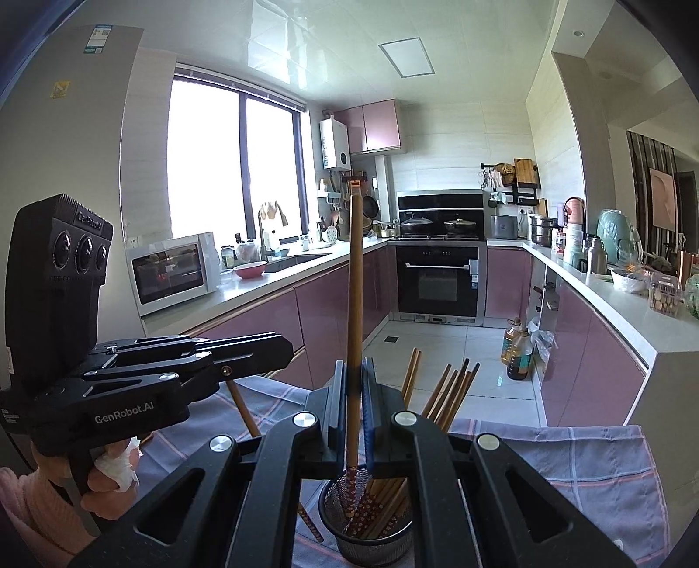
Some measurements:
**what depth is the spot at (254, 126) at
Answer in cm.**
About 172.0cm.

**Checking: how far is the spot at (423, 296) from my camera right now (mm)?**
About 2476mm.

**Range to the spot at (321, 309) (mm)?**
About 1513mm.

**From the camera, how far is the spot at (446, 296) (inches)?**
About 93.7in.

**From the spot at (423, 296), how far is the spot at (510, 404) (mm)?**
About 1375mm.

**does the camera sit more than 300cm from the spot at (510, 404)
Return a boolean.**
False

